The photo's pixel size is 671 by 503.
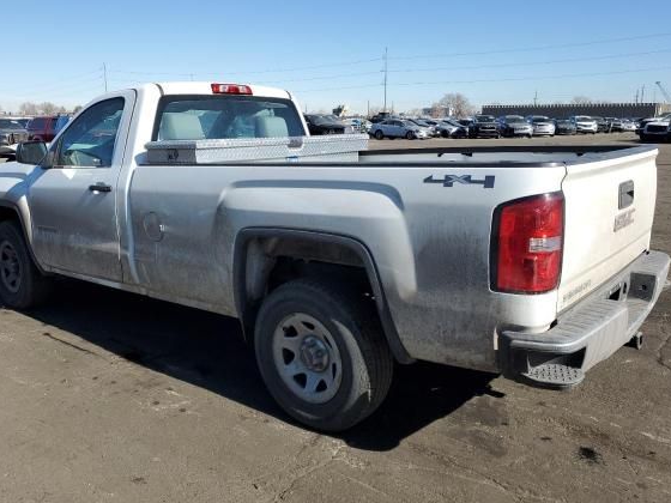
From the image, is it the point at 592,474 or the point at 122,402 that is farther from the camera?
the point at 122,402

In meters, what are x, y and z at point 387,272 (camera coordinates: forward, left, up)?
(3.16, -0.25, -0.10)

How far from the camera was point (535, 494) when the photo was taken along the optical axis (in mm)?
3032

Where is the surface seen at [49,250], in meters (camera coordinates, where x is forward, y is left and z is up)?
(5.32, 2.36, 0.01)

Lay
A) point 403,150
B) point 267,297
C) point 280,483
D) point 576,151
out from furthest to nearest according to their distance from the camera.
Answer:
point 403,150 → point 576,151 → point 267,297 → point 280,483

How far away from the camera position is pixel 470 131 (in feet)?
154

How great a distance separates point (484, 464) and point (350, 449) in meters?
0.70

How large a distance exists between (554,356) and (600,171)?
3.20ft

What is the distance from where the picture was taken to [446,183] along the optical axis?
2.94 m

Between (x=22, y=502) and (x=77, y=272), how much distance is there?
2.41m

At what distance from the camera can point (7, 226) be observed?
589 centimetres

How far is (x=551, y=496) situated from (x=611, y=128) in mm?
63108

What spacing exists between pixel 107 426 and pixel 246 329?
3.17 ft

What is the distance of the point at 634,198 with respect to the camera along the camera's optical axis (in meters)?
3.71

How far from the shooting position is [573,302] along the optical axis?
123 inches

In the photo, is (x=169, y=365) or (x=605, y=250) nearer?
(x=605, y=250)

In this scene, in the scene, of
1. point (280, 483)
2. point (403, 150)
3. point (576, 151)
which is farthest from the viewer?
point (403, 150)

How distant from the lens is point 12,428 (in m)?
3.71

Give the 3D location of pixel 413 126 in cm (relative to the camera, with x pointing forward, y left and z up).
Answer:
(4628, -559, 893)

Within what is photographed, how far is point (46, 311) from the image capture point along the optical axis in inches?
234

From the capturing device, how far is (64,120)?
25.2m

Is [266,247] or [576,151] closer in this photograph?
[266,247]

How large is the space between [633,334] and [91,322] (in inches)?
168
